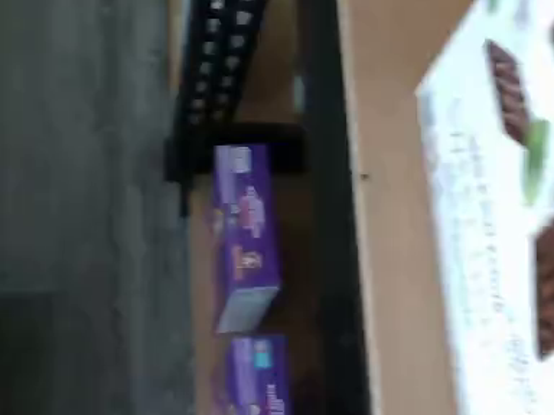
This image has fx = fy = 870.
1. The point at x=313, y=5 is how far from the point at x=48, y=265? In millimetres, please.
699 millimetres
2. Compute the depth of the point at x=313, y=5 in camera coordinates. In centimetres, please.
39.4 centimetres
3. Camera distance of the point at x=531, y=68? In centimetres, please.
24.2 centimetres
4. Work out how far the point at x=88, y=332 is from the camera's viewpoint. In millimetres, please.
996 millimetres
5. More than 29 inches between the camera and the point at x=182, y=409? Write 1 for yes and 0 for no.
1
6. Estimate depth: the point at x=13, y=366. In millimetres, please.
970 millimetres
